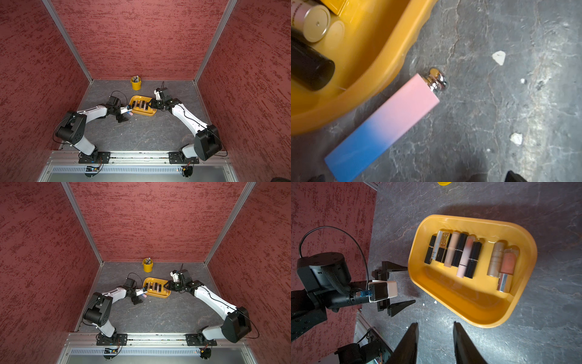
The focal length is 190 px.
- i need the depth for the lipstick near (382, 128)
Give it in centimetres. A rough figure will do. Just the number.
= 10
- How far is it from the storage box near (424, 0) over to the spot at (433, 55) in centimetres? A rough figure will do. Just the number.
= 7
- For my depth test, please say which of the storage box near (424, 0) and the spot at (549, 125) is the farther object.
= spot at (549, 125)
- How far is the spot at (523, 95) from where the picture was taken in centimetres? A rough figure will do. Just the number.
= 13
